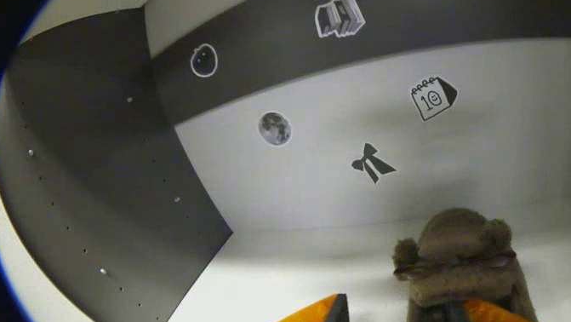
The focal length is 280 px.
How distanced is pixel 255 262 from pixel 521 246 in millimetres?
311

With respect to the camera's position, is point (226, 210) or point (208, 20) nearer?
point (208, 20)

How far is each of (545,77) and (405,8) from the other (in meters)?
0.155

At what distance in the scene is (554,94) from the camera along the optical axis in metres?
0.156

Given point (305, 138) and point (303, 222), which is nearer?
point (305, 138)

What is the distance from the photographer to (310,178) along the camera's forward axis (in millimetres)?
324

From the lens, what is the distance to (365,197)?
30.2cm

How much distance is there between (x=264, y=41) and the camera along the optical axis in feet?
0.890

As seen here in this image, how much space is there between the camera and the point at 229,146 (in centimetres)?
35.6

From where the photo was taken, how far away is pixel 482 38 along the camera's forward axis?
0.175 metres

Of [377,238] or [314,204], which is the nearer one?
[377,238]

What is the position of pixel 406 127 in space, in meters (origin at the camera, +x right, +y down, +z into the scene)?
(0.117, -0.039, 0.246)

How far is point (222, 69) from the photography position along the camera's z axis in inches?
12.11

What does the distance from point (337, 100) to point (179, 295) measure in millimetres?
333

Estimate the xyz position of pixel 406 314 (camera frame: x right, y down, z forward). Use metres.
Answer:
(0.086, 0.143, 0.172)

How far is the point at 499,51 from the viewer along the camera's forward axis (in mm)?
171

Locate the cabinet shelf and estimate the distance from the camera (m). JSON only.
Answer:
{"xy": [285, 281], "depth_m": 0.279}

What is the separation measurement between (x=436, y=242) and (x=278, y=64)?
243 mm
